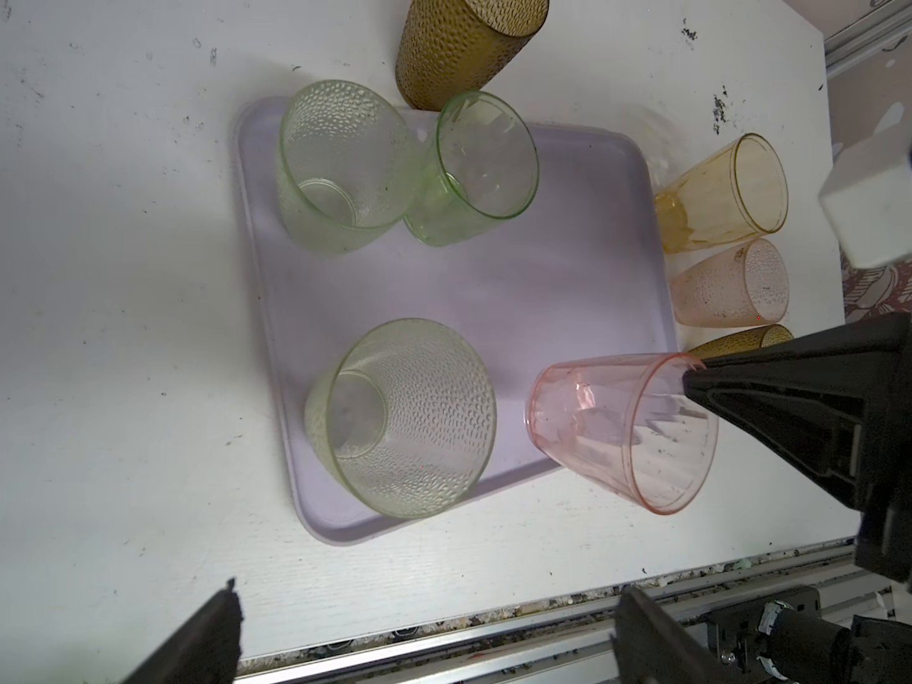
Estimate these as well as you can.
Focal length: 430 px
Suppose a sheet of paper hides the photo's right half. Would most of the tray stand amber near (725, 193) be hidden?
yes

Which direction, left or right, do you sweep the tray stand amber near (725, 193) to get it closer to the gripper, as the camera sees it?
left

